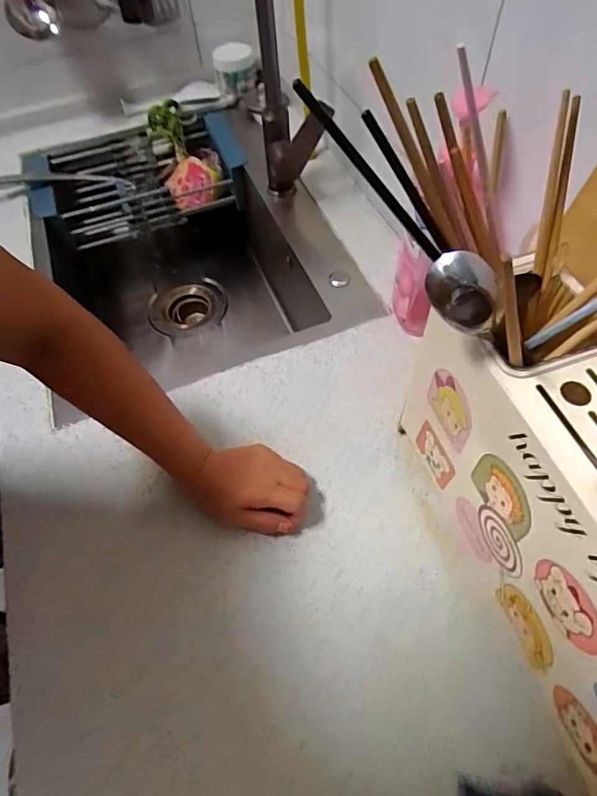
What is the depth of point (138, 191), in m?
0.85
